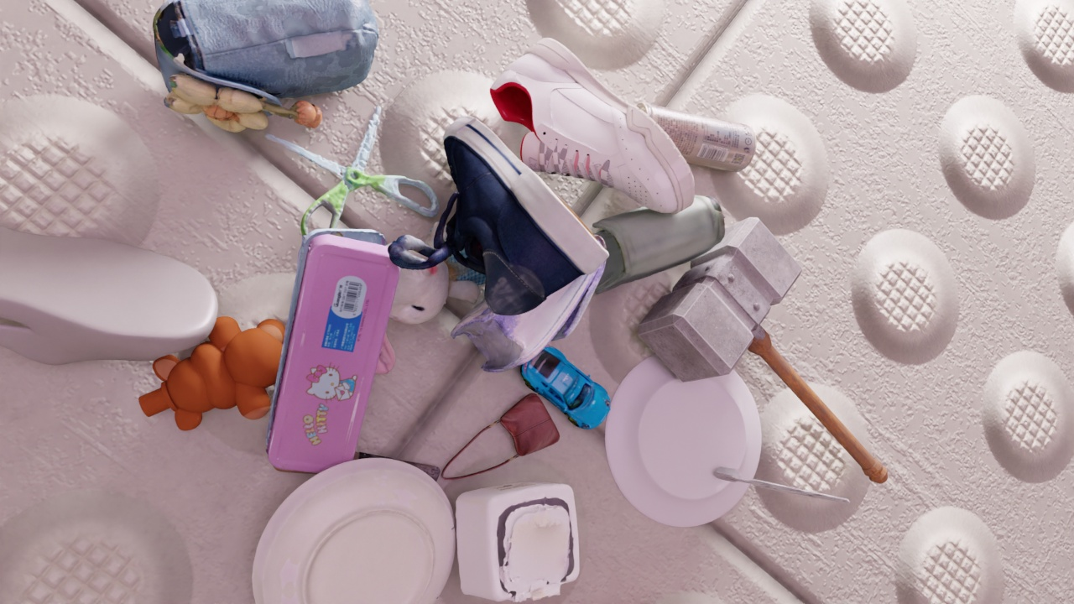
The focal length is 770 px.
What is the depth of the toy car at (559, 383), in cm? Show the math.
Opposite edges: (531, 360), (603, 421)
True size ≈ 9.5 cm
Apparent size = √((603 − 531)² + (421 − 360)²) = 94 px
Depth = focal length × true size ÷ apparent size = 770 × 9.5 ÷ 94 = 77.8 cm
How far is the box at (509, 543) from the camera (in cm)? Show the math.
Opposite edges: (456, 544), (579, 544)
True size ≈ 11.2 cm
Apparent size = 579 − 456 = 123 px
Depth = focal length × true size ÷ apparent size = 770 × 11.2 ÷ 123 = 70.1 cm
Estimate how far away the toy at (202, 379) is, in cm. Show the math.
Opposite edges: (152, 368), (278, 368)
True size ≈ 10.9 cm
Apparent size = 278 − 152 = 126 px
Depth = focal length × true size ÷ apparent size = 770 × 10.9 ÷ 126 = 66.6 cm
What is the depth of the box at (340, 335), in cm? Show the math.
Opposite edges: (356, 229), (309, 472)
True size ≈ 20.6 cm
Apparent size = √((356 − 309)² + (472 − 229)²) = 248 px
Depth = focal length × true size ÷ apparent size = 770 × 20.6 ÷ 248 = 64.0 cm
